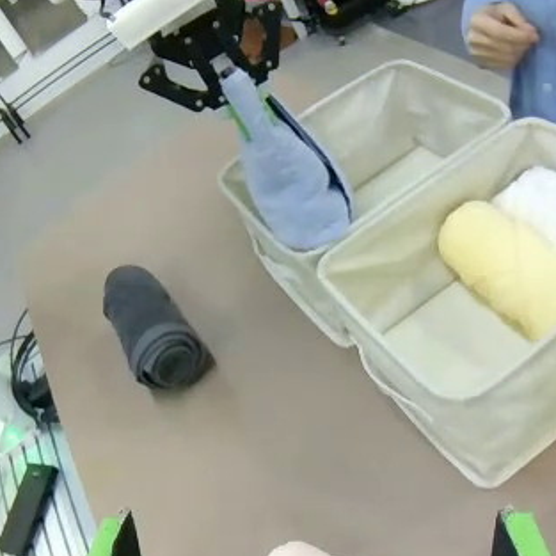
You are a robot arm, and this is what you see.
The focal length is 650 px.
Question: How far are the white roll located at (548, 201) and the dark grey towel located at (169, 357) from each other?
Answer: Somewhere around 0.429 m.

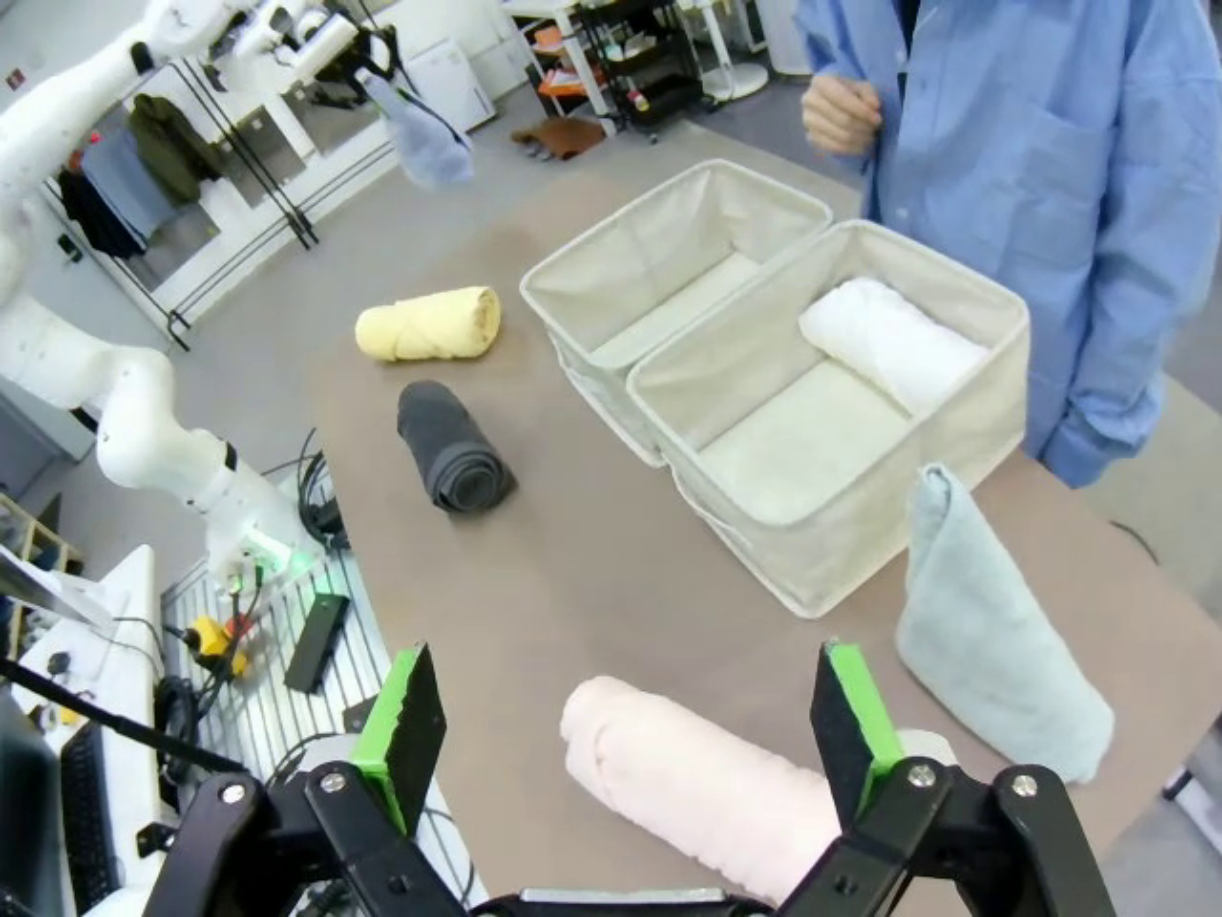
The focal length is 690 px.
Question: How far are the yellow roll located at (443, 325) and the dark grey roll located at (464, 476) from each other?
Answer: Somewhere around 0.281 m.

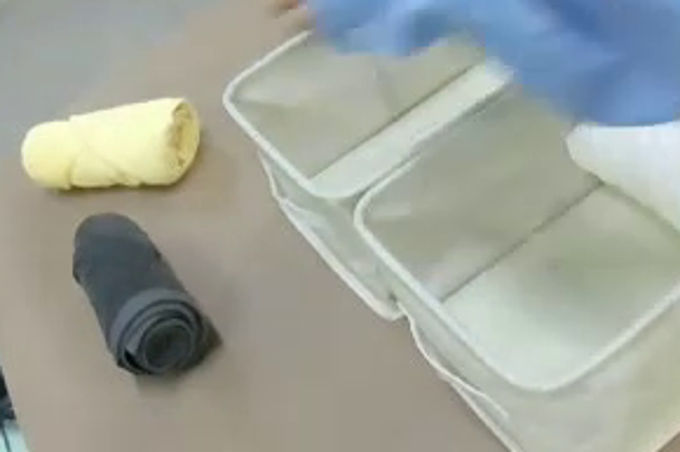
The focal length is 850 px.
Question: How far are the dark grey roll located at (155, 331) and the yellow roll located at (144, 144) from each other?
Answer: Somewhere around 0.270 m.

